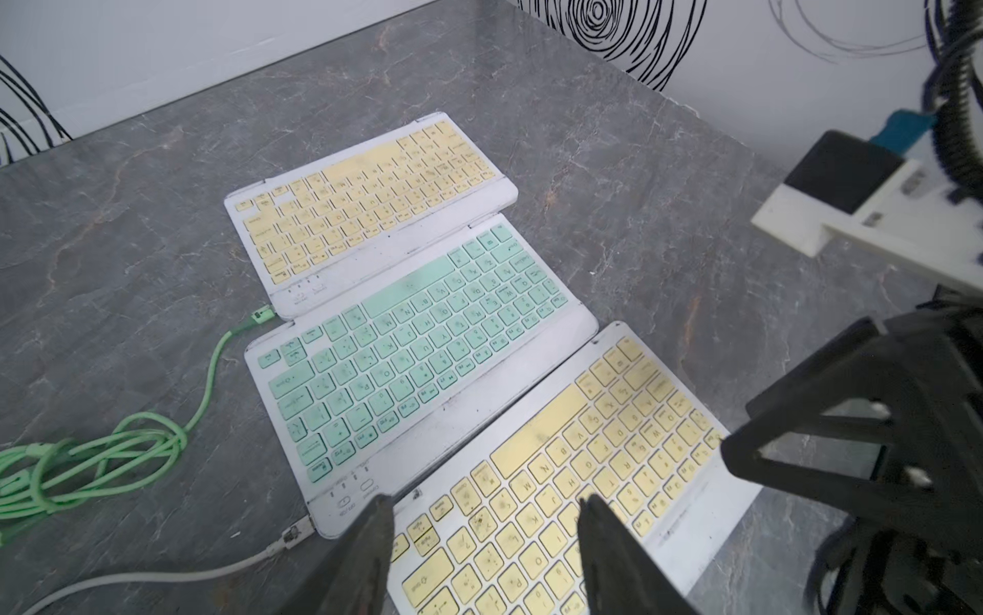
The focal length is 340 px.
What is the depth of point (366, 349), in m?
0.266
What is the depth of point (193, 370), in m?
0.254
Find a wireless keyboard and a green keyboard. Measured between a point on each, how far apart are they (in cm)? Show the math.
Wireless keyboard: at (401, 351), depth ≈ 26.8 cm
Green keyboard: at (360, 374), depth ≈ 25.9 cm
Difference across the image ≈ 3.3 cm
Depth difference = 26.8 − 25.9 = 0.9 cm
Distance = √(difference across the image² + depth difference²) = √(3.3² + 0.9²) = 3.4 cm
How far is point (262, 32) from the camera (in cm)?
43.1
